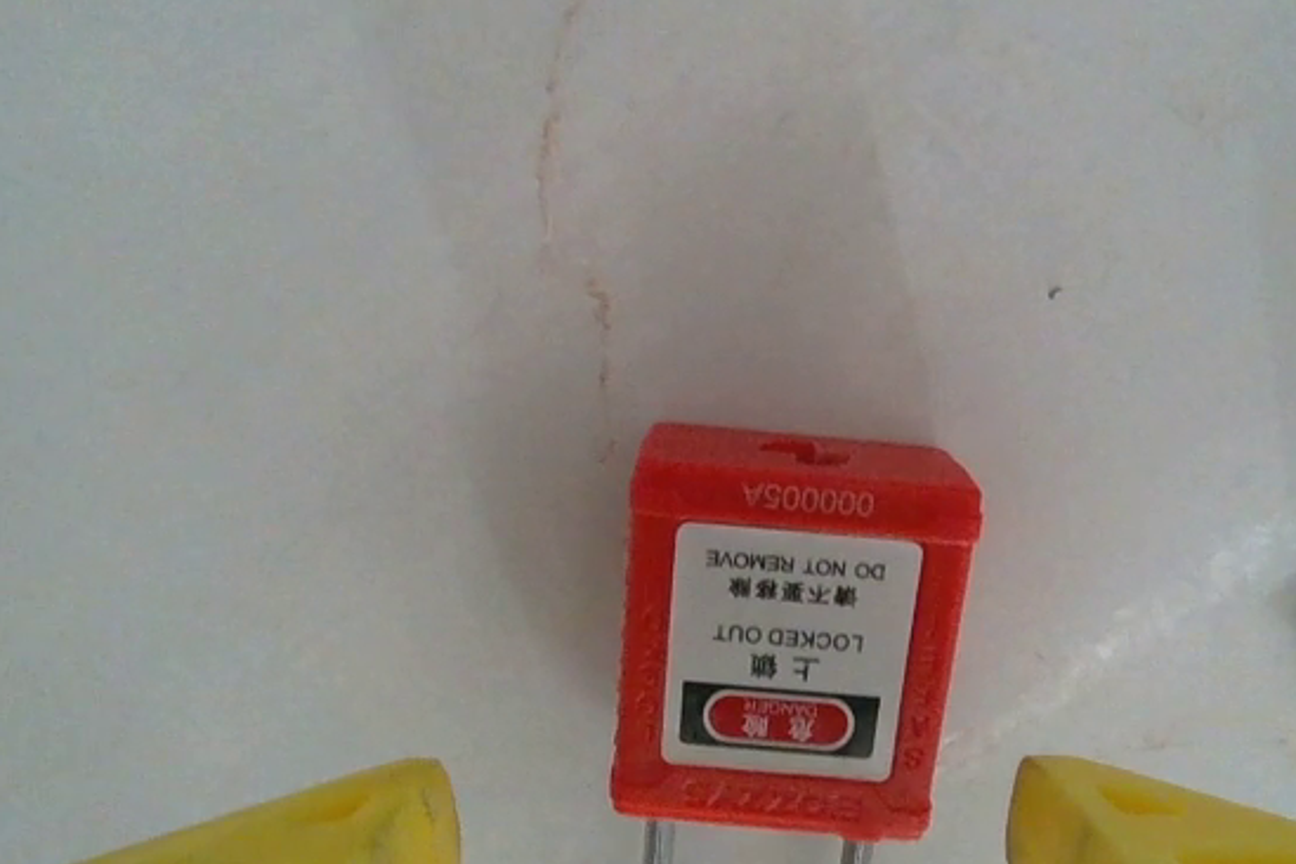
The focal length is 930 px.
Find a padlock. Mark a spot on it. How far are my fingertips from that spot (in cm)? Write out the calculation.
Where the fingertips would meet: pixel (732, 806), depth ≈ 9.4 cm
Padlock: pixel (796, 567), depth ≈ 10.2 cm
Forward = object depth − fingertip depth = 10.2 − 9.4 = 0.8 cm
Right of the fingertips ≈ 0.7 cm
Down from the fingertips ≈ -2.3 cm
Distance = √(forward² + right² + down²) = √(0.8² + 0.7² + (-2.3)²) = 2.5 cm
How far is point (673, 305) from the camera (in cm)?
11.5
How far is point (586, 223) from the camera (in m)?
0.113
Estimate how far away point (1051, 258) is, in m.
0.112
